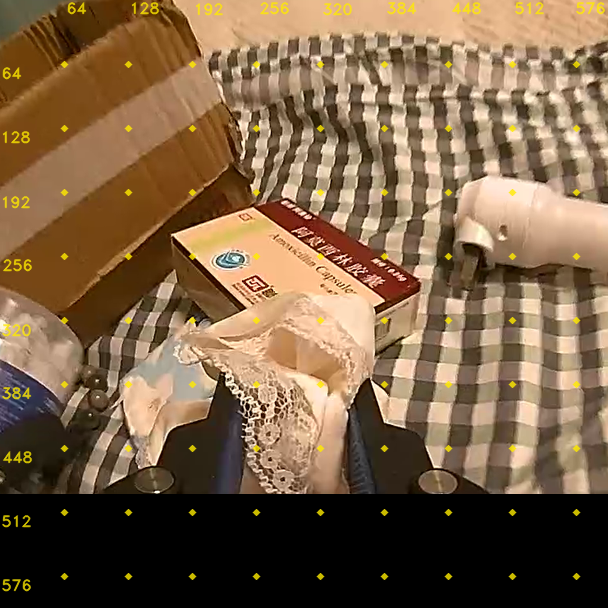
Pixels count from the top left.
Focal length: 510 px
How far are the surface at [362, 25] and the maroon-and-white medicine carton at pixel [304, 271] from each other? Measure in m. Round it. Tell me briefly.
0.25 meters
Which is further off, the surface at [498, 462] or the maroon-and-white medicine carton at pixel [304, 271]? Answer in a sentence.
The maroon-and-white medicine carton at pixel [304, 271] is farther.
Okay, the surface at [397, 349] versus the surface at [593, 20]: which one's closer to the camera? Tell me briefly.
Should be the surface at [397, 349].
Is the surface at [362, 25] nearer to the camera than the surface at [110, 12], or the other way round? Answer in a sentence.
The nearer one is the surface at [110, 12].
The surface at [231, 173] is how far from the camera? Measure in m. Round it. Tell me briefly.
Roughly 0.31 meters from the viewpoint.
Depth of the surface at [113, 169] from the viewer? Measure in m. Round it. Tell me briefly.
0.24 meters, roughly.
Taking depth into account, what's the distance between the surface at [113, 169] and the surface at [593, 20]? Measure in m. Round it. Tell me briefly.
Around 0.34 meters.
